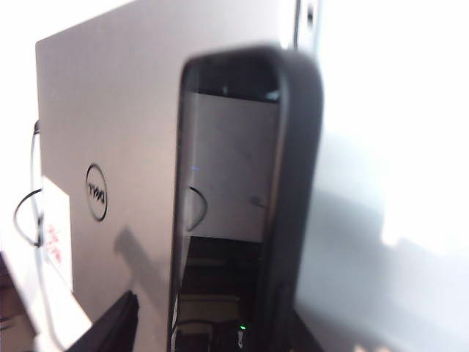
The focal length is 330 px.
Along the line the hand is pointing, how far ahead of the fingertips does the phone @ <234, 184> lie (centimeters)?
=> 4.4 centimetres
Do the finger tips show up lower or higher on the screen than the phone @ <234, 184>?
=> Lower
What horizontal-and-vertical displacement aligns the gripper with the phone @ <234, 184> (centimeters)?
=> Right: 0.7 centimetres; up: 1.2 centimetres
